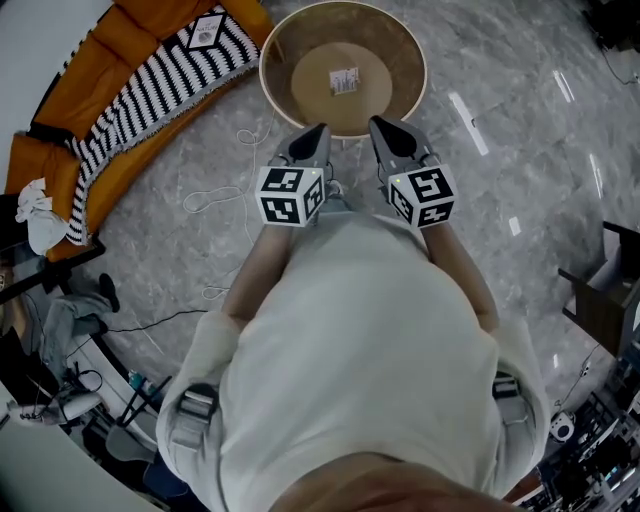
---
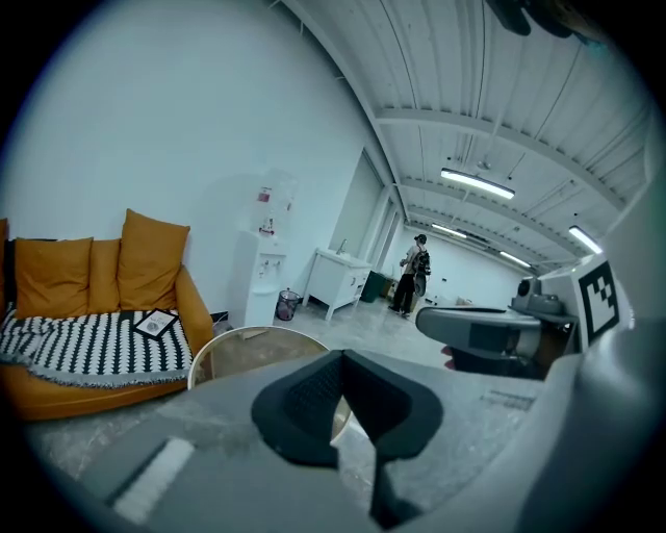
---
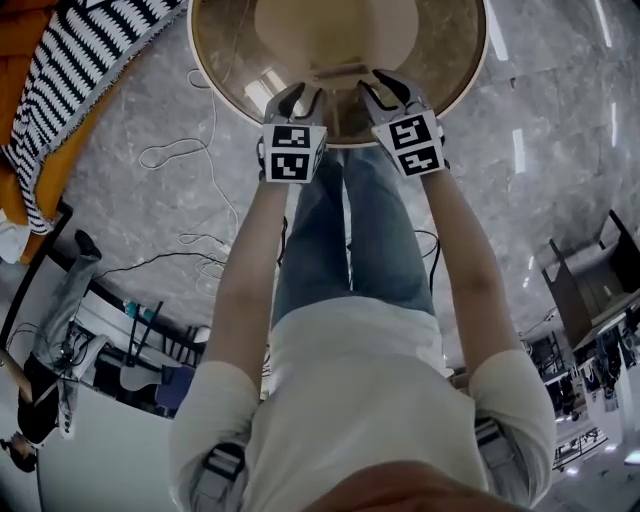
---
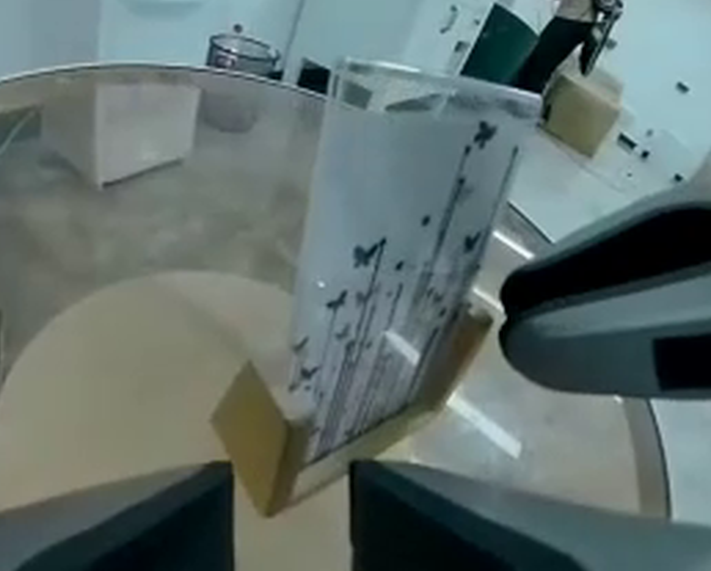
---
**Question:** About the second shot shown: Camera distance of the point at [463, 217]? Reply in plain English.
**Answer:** Roughly 3.475 metres from the viewpoint.

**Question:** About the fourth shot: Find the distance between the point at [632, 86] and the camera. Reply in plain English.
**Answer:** Depth: 4.209 metres.

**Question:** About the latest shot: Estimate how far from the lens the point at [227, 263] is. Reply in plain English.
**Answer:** The camera is 0.527 metres from the point at [227, 263].

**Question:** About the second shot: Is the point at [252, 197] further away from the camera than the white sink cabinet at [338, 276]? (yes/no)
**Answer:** No.

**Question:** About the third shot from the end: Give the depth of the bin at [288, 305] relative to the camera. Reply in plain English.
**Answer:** Its depth is about 1.590 metres.

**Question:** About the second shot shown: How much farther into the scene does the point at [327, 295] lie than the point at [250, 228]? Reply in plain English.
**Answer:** Depth difference is 0.858 metres.

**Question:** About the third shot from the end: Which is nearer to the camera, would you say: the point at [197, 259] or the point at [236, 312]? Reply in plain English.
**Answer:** The point at [197, 259] is the nearer one.

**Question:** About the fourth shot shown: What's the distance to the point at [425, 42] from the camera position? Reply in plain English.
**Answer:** 1.438 metres, roughly.

